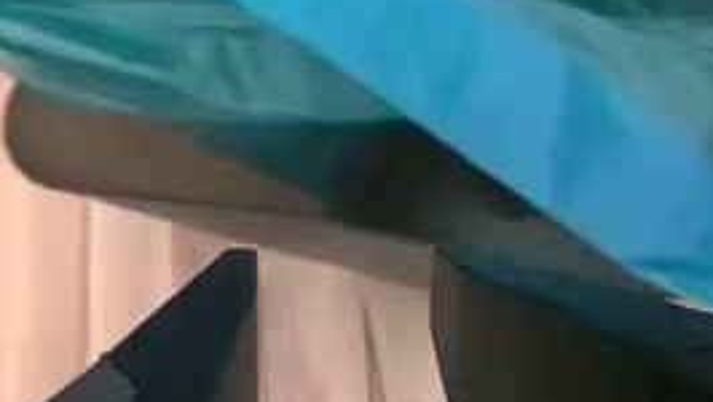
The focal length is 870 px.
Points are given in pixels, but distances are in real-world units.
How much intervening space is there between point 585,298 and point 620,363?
13 millimetres

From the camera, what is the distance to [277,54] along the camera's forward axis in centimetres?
17.4

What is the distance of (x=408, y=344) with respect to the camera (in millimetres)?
428

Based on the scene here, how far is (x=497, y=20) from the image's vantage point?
15.7 centimetres

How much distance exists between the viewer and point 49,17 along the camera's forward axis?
17.0 cm

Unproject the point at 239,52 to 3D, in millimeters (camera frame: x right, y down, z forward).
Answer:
(-24, -31, 175)

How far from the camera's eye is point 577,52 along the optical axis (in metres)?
0.162

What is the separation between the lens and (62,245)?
48.5cm

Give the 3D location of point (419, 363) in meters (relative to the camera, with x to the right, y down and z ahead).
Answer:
(0.028, 0.076, 0.425)

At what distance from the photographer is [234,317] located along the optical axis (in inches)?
3.34

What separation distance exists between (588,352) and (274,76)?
0.374 ft

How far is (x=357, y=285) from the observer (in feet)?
1.449

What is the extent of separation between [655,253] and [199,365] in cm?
11.3

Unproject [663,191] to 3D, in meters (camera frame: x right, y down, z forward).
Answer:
(0.055, -0.002, 0.166)

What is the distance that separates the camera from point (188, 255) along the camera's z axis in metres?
0.465
